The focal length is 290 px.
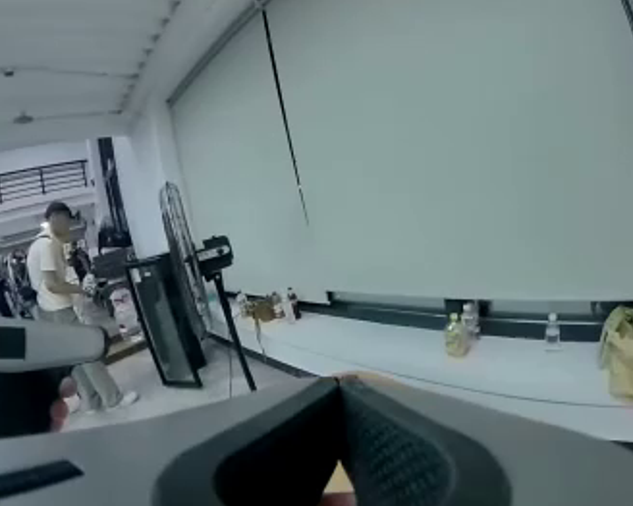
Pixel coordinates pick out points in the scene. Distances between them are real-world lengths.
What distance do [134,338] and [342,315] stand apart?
2642mm

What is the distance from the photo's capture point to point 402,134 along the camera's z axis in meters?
1.229

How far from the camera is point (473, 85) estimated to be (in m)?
0.952

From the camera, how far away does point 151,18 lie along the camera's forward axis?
1832mm

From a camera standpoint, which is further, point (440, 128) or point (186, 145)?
point (186, 145)

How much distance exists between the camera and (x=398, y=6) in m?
1.038

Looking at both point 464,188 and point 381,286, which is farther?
point 381,286

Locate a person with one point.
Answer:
(58,277)

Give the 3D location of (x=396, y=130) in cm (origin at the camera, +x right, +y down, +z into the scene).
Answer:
(36.4, -56.4, 124.3)

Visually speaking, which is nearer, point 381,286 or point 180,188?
point 381,286

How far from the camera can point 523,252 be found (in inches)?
39.46

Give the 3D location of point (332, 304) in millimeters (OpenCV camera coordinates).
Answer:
(116, 370, 2086)

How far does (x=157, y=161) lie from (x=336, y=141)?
7.735 feet

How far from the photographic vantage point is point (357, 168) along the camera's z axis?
4.758 ft

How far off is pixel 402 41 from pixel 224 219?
198.6 cm

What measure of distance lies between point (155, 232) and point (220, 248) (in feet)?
8.355

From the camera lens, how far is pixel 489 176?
1024 mm

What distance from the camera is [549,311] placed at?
1.157m
